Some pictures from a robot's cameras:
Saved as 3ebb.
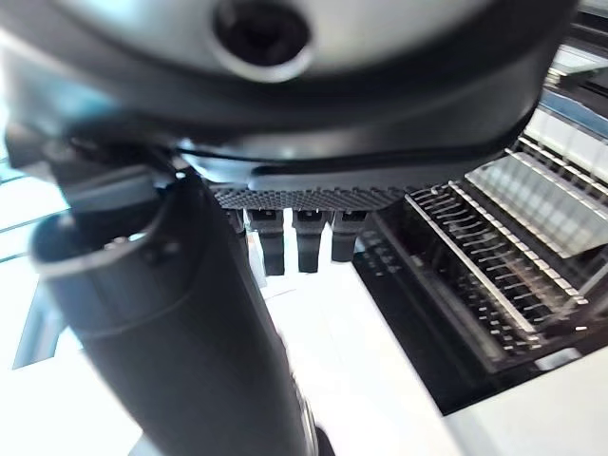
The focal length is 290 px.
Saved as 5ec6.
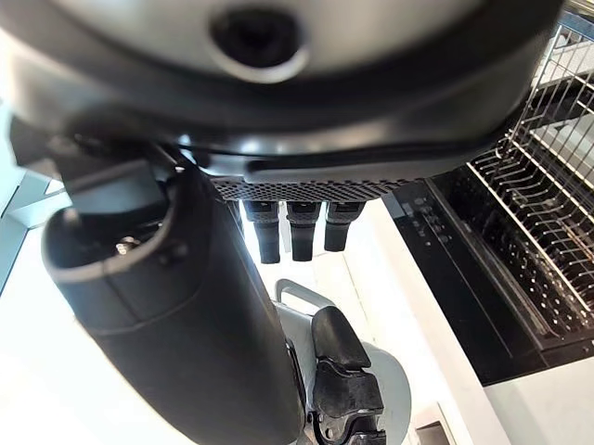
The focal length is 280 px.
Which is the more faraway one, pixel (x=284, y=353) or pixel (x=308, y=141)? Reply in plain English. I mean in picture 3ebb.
Pixel (x=284, y=353) is further.
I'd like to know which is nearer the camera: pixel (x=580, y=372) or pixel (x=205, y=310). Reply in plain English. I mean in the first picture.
Pixel (x=205, y=310) is nearer.
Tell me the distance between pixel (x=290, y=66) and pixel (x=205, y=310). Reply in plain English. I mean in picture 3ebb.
Estimated: 0.046 metres.
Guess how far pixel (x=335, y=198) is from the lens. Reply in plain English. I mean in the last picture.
Estimated at 0.100 metres.
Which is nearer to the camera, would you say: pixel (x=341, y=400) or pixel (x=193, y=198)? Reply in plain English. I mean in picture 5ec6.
Pixel (x=193, y=198), I think.
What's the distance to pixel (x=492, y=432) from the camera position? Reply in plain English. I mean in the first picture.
About 0.310 metres from the camera.
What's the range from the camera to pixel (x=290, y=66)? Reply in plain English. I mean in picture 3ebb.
Close to 0.042 metres.
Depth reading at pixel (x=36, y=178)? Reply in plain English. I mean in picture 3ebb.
Looks like 0.049 metres.
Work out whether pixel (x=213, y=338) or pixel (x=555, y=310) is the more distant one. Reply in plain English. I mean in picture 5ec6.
The farther one is pixel (x=555, y=310).
